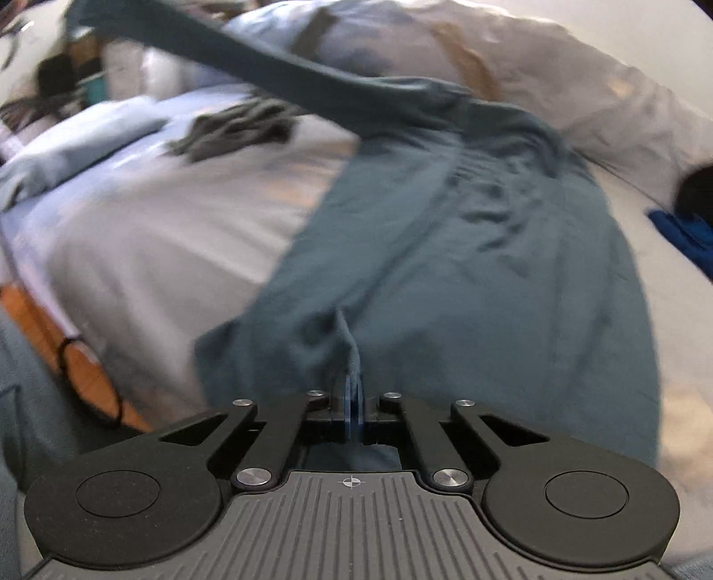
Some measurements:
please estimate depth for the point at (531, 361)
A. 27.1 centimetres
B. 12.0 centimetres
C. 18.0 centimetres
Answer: C.
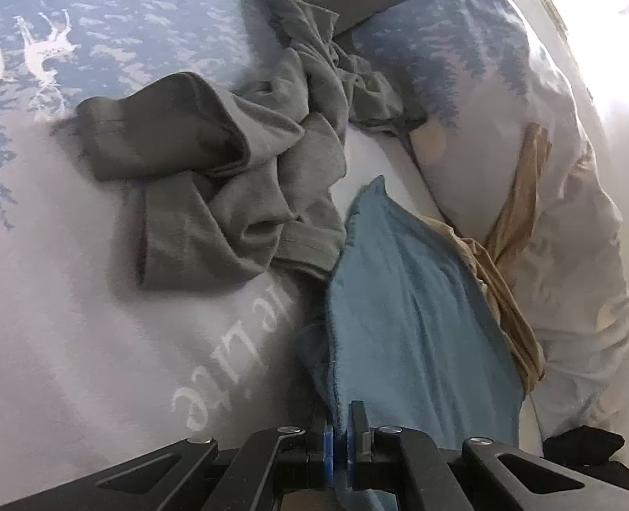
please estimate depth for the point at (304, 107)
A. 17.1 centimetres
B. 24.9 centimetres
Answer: B.
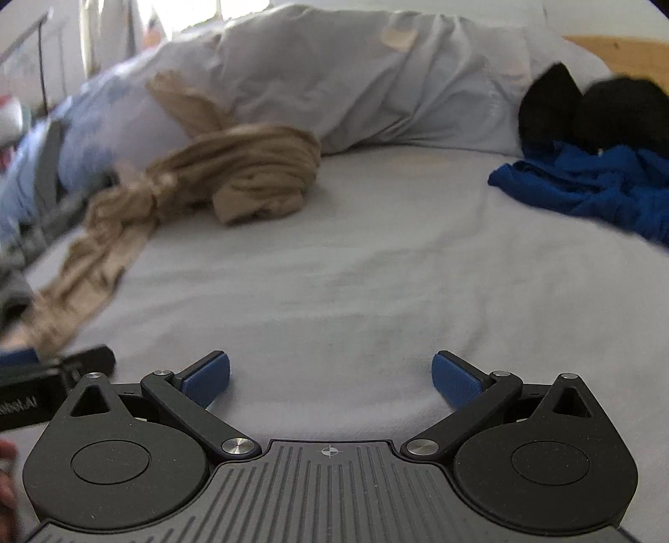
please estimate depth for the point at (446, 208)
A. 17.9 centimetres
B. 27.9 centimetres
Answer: B.
